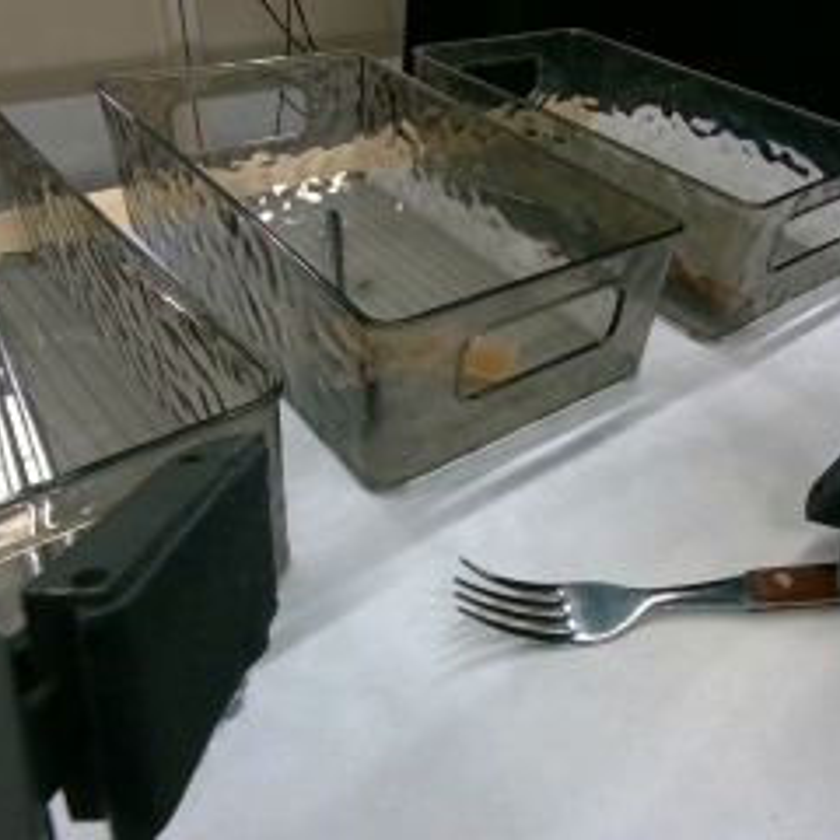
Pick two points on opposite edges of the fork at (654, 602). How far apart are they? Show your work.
Physical size ≈ 12.4 cm
Opposite edges: (456, 599), (816, 606)
Size in the image = √((816 - 456)² + (606 - 599)²) = 360 px
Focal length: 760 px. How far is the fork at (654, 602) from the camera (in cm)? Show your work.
Distance from the camera = focal length × physical size / size in the image = 760 × 12.4 / 360 = 26.2 cm
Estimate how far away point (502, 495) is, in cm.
29.1
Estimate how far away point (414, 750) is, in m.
0.211
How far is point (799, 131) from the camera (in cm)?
46.3
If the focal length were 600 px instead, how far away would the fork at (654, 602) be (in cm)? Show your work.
Distance from the camera = focal length × physical size / size in the image = 600 × 12.4 / 360 = 20.7 cm
